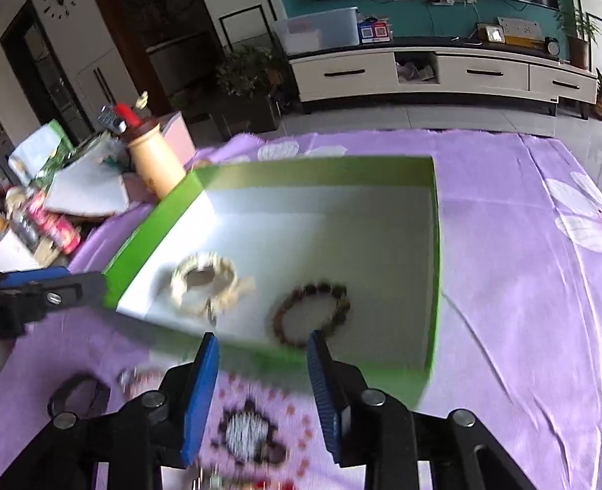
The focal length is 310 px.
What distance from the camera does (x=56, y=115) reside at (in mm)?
2613

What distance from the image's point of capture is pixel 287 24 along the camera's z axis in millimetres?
1408

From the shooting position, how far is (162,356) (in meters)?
0.249

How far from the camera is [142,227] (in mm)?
288

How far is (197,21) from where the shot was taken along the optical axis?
280.1cm

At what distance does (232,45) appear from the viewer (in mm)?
1785

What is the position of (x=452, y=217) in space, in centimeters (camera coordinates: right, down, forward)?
(16.2, -3.1, 30.1)

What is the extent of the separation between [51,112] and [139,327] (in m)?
4.030

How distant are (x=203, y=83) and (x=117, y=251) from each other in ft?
11.292

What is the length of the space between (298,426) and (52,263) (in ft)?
1.773

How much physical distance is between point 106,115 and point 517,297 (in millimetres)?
727

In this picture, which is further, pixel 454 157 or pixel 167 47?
pixel 167 47

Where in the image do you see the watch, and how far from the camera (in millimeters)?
[203,280], 288 millimeters

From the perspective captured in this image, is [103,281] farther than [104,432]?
Yes

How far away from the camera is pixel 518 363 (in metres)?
0.175

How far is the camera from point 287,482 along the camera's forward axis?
15.7cm

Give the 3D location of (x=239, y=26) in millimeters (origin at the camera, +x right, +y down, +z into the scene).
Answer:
(-366, -1488, 1676)

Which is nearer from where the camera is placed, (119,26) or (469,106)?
(469,106)

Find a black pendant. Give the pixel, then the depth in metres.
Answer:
[244, 433], 0.188 metres
